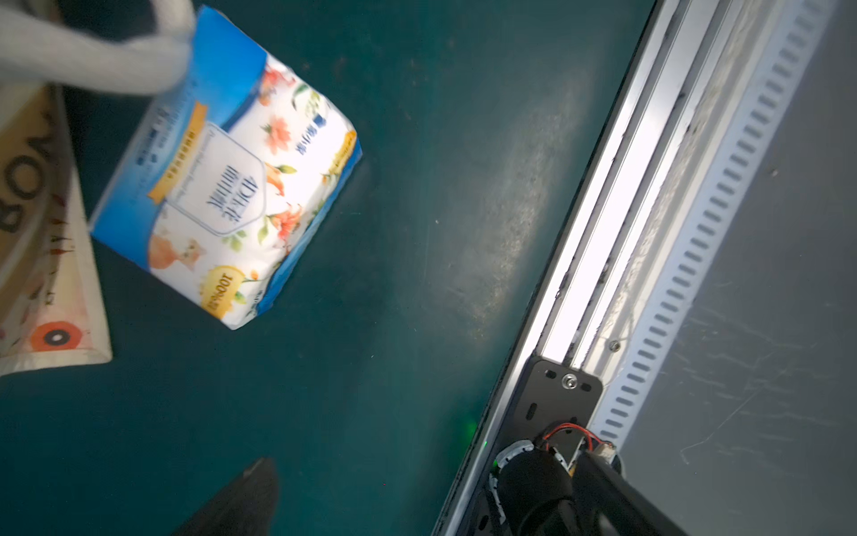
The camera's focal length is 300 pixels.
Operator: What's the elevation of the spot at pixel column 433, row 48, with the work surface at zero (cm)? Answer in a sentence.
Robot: Its height is 0.0 cm.
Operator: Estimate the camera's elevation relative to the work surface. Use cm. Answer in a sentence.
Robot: It's 23.9 cm up.
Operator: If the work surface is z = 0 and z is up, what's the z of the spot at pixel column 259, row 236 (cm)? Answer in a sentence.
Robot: It's 7.3 cm up.
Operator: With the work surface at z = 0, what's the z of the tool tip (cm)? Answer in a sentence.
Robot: The tips are 15.4 cm up.
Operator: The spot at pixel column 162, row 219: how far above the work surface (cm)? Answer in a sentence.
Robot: Its height is 7.5 cm.
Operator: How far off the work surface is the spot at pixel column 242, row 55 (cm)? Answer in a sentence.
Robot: Its height is 7.1 cm.
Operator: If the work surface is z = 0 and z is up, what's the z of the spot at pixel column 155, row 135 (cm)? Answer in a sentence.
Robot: Its height is 7.5 cm.
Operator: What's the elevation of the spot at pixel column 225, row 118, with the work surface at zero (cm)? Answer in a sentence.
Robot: Its height is 7.4 cm.
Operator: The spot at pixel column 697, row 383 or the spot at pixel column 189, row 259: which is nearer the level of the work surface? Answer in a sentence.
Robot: It's the spot at pixel column 697, row 383.
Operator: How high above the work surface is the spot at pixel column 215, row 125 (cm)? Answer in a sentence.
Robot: It's 7.5 cm up.
